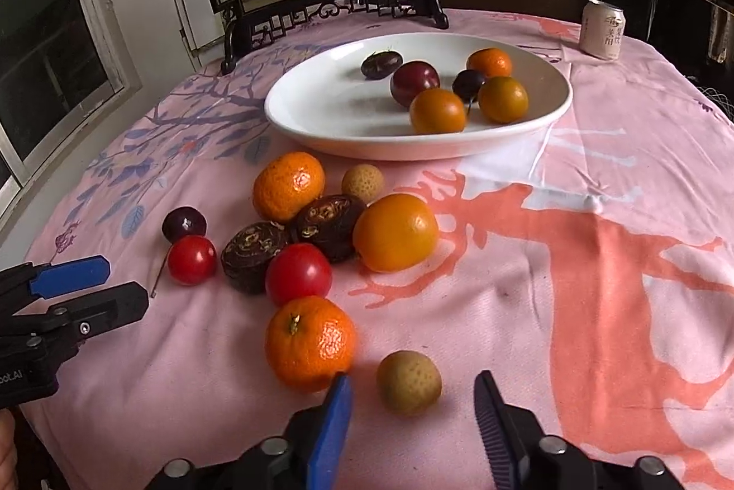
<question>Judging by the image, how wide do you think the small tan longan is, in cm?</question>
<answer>about 2.3 cm</answer>
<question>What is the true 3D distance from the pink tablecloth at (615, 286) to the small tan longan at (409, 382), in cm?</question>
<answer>about 11.4 cm</answer>
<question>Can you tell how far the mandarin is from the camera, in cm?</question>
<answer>about 12.4 cm</answer>
